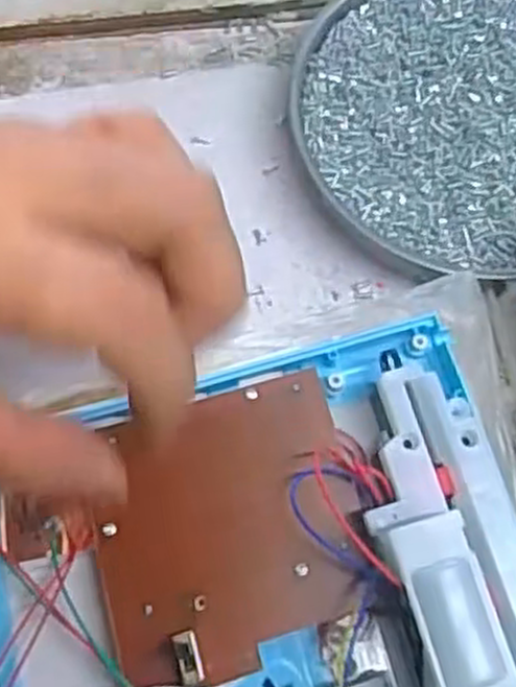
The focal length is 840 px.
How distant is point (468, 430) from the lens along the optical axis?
236mm

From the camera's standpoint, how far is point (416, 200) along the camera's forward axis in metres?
0.308

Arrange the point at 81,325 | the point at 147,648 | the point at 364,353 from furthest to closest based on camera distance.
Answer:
the point at 364,353, the point at 147,648, the point at 81,325

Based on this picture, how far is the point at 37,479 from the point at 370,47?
0.214 meters

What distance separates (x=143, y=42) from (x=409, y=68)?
0.110m

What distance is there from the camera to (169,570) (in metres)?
0.240

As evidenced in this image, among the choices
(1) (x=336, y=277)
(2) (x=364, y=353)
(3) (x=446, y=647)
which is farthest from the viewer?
(1) (x=336, y=277)

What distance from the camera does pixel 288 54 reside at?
338 mm

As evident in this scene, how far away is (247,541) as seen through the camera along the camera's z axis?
0.799 feet

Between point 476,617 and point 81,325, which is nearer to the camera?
point 81,325

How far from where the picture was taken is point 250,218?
312 mm

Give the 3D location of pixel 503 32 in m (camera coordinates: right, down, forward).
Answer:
(0.099, -0.125, 0.323)

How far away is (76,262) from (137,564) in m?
0.100

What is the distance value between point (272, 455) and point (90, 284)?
0.094 m

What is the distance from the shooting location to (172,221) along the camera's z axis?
183mm

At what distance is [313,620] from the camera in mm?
237

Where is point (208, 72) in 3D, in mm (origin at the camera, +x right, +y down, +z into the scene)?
(-21, -111, 335)

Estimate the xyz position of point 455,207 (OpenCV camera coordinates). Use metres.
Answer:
(0.074, -0.051, 0.306)

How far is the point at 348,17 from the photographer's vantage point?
31.9 centimetres

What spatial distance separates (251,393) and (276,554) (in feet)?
0.150

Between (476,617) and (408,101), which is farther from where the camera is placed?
(408,101)

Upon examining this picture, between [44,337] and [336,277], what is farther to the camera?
[336,277]

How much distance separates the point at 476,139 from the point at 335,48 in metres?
0.065
